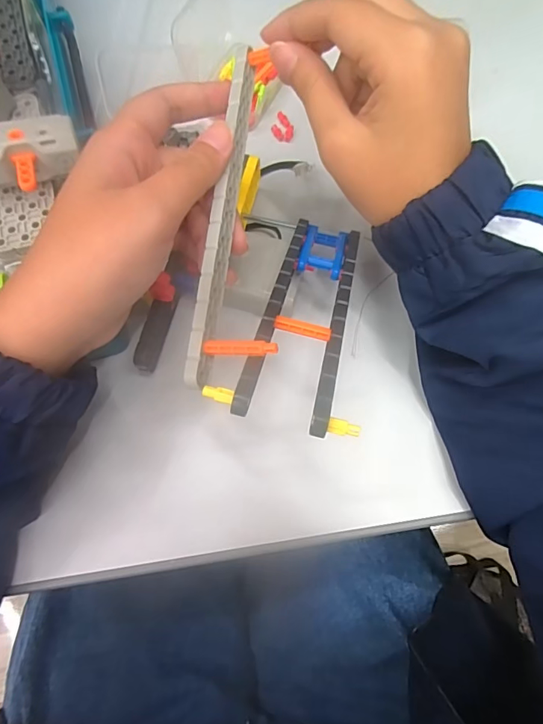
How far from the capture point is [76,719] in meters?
0.326

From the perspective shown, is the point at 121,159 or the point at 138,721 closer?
the point at 121,159

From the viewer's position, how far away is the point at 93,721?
1.064ft

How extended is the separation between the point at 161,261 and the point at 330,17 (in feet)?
0.403

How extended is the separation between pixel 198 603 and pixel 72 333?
292 mm

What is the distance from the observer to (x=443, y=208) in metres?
0.197

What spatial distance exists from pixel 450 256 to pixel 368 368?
89 mm

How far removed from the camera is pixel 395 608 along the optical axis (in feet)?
1.139

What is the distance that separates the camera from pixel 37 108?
0.265 metres

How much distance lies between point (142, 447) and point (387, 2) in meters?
0.242

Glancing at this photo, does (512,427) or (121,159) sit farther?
(512,427)

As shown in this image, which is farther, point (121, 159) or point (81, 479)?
point (81, 479)

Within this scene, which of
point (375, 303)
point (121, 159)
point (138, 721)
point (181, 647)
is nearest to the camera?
point (121, 159)

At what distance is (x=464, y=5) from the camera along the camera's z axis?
1.590 feet

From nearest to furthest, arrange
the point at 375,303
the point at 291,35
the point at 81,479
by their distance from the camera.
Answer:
the point at 291,35 < the point at 81,479 < the point at 375,303

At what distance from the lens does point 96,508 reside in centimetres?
24.2

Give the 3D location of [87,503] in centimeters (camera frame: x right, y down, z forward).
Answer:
(-10.0, 7.7, 24.3)

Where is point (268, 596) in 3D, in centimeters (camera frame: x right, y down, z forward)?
(-0.2, 20.3, 38.7)

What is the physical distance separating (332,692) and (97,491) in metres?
0.239

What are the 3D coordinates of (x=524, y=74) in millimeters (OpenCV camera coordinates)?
(262, -298, 463)

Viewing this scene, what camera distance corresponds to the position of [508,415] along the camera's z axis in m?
0.221

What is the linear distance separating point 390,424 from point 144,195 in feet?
0.589

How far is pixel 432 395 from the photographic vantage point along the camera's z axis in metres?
0.254
